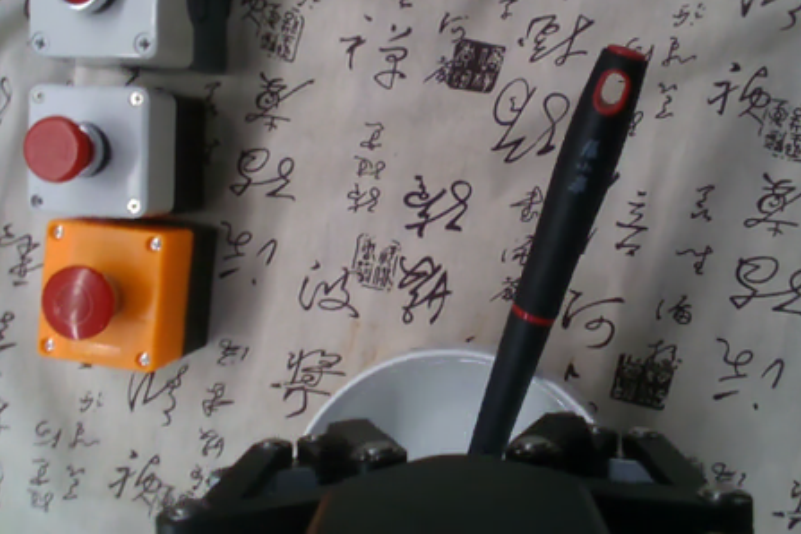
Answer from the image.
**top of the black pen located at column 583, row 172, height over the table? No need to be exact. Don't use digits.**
Thirteen centimetres.

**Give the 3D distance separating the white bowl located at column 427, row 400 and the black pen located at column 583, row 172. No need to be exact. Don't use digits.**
Eighteen centimetres.

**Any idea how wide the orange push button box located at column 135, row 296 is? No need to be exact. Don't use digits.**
Nine centimetres.

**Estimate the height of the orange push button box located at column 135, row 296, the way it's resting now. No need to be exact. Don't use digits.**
Eight centimetres.

